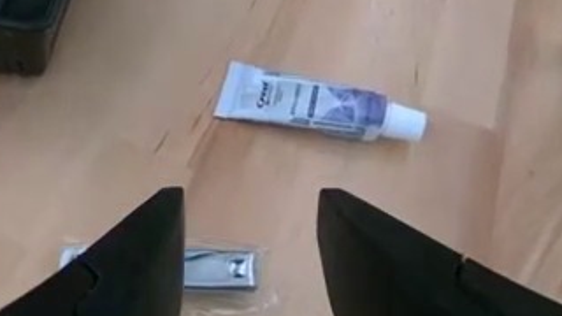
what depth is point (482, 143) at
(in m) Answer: 0.31 m
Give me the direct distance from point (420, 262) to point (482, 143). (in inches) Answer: 10 in
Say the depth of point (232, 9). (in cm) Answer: 32 cm
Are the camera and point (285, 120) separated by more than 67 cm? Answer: No
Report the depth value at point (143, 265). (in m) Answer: 0.07 m
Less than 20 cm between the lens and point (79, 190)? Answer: No
